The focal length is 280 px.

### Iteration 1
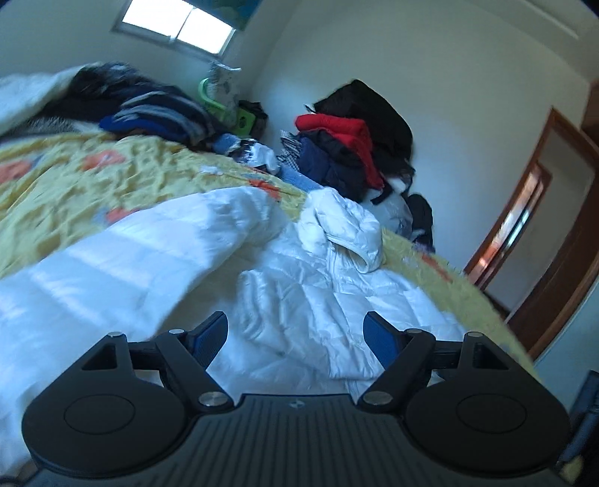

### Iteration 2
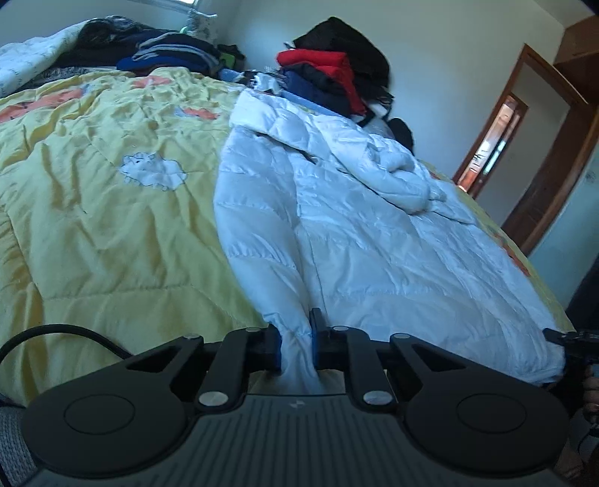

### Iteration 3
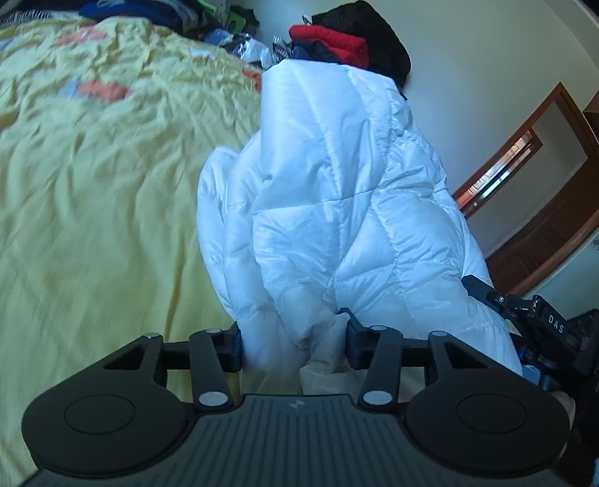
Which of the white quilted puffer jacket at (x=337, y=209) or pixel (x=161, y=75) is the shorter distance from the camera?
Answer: The white quilted puffer jacket at (x=337, y=209).
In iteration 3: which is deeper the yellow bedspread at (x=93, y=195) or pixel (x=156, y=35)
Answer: Pixel (x=156, y=35).
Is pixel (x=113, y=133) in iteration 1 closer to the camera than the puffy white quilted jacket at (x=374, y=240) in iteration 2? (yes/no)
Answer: No.
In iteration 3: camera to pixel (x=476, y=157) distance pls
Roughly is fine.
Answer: 184 cm.
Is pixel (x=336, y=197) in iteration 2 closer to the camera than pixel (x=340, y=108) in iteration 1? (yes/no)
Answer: Yes.
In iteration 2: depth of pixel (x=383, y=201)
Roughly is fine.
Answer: 35 cm.
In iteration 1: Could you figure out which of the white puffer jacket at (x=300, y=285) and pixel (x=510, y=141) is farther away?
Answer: Pixel (x=510, y=141).
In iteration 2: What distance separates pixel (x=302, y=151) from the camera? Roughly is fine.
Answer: 35 cm.
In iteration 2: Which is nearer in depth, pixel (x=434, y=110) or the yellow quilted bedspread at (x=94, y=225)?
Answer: The yellow quilted bedspread at (x=94, y=225).
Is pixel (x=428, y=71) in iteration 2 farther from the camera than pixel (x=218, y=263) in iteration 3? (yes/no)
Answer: Yes.
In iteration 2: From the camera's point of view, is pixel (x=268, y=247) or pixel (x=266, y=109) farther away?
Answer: Pixel (x=266, y=109).
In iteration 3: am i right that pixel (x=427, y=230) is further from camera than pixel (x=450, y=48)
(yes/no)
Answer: No.
